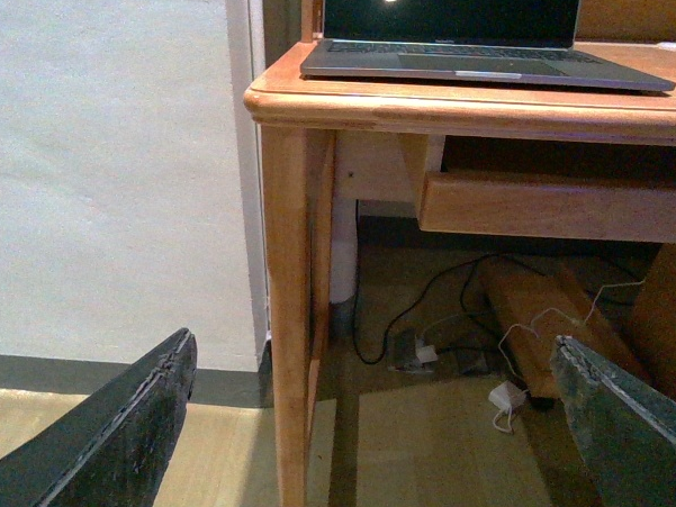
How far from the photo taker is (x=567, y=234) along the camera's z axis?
366 millimetres

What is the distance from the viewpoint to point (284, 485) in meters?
0.61

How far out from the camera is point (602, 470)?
0.09m

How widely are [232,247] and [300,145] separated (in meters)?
0.43

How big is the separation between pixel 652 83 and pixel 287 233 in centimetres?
32.1

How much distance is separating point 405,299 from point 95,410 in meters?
1.26

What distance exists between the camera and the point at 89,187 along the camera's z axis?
70.0 cm

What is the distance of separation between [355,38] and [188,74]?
239 millimetres

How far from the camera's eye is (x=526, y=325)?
106.0 centimetres

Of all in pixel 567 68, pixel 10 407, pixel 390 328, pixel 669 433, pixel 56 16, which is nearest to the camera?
pixel 669 433

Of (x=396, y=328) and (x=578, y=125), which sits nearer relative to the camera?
(x=578, y=125)

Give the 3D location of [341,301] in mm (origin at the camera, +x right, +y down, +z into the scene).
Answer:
(8, 117, 1090)

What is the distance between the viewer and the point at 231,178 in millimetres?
691

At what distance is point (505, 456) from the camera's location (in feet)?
2.88

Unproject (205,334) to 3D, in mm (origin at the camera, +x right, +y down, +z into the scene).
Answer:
(-256, 157, 864)

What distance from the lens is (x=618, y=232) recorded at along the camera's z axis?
0.36 meters

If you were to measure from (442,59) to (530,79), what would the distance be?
0.09 metres

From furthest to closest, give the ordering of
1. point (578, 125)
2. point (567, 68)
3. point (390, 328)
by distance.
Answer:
1. point (390, 328)
2. point (567, 68)
3. point (578, 125)

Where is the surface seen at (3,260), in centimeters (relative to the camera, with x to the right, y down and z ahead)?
(-58.9, 1.2, 77.8)

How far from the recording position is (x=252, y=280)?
0.80 m

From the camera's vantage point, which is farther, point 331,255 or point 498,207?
point 331,255

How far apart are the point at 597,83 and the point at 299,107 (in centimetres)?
23.9
